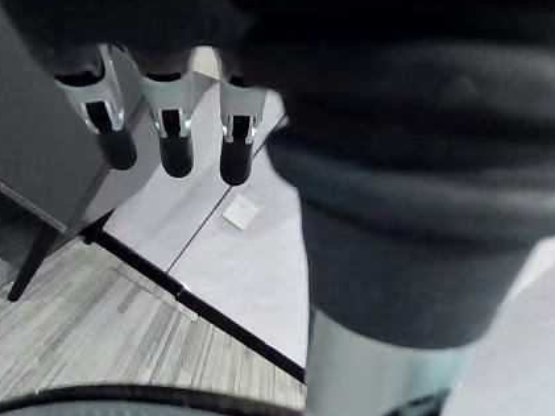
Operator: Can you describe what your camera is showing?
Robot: Parts of a robot hand with dark fingertips are close to the camera, with pale panels edged in black and a light wood-look floor beyond them.
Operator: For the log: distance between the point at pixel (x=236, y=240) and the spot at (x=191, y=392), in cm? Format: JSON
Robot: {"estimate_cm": 103.8}
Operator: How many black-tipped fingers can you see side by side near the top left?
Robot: Three fingers
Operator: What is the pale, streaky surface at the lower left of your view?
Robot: It is a floor with a light grey wood-plank look.
